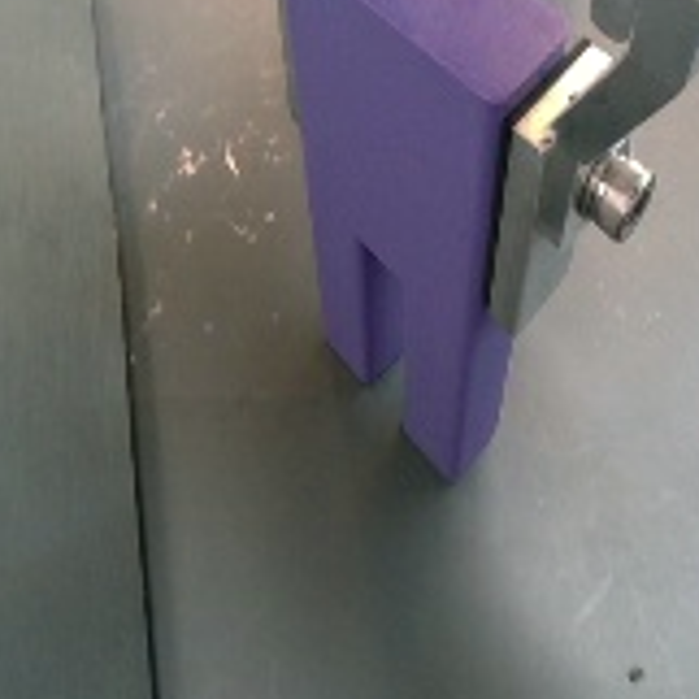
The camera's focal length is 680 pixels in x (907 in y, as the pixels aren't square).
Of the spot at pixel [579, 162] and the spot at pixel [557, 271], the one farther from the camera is the spot at pixel [557, 271].
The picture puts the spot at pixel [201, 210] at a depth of 0.230 m.
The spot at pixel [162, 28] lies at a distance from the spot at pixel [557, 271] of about 0.203 m.
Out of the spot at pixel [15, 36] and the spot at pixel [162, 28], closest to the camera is the spot at pixel [15, 36].
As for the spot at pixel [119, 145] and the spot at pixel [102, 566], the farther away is the spot at pixel [119, 145].
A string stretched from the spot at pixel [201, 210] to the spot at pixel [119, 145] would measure 0.042 m.
